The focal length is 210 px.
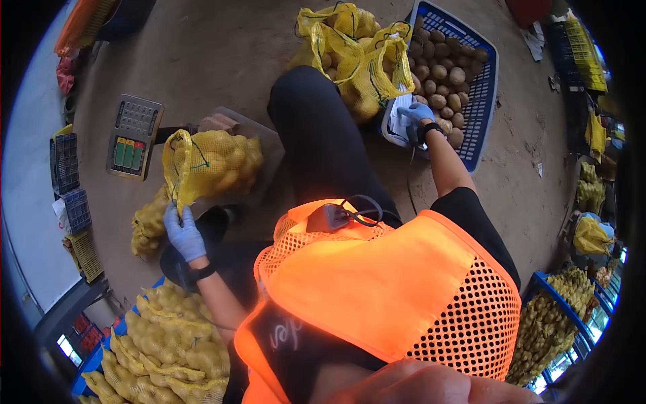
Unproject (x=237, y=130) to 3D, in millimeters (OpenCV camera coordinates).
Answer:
(-292, -241, 707)

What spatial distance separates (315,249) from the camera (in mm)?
249

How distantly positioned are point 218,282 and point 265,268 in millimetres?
182

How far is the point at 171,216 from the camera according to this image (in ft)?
1.191

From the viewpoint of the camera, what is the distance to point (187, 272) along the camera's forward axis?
367 mm

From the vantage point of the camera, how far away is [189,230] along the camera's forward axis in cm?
37.1

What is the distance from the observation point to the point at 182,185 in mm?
355

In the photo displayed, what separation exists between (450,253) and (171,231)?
1.577ft

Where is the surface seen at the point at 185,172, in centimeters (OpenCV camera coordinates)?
(-26.0, -4.5, 35.1)

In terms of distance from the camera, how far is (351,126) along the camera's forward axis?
377 millimetres

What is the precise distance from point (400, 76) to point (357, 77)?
0.353 ft

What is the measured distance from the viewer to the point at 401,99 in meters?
0.564

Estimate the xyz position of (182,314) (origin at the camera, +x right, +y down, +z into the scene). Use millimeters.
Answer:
(-493, 441, 549)

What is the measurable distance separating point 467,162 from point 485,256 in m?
0.550

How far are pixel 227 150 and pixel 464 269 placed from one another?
1.774ft

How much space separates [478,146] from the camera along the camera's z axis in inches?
19.33

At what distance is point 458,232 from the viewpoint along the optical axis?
6.34 inches
